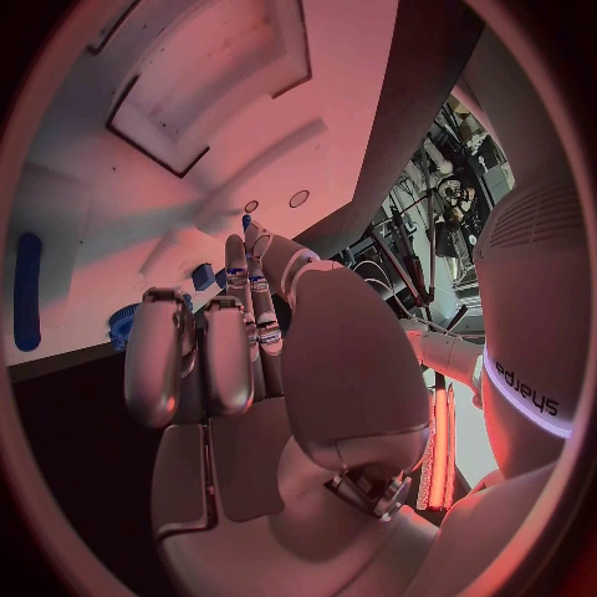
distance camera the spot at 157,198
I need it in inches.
Close to 2.9 in.
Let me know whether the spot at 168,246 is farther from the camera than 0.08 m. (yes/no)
Yes.
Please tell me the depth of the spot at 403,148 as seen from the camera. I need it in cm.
Roughly 16.2 cm.
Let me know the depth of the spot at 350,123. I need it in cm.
Approximately 10.0 cm.
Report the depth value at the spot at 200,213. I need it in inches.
4.2 in from the camera.
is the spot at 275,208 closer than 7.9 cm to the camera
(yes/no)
No.
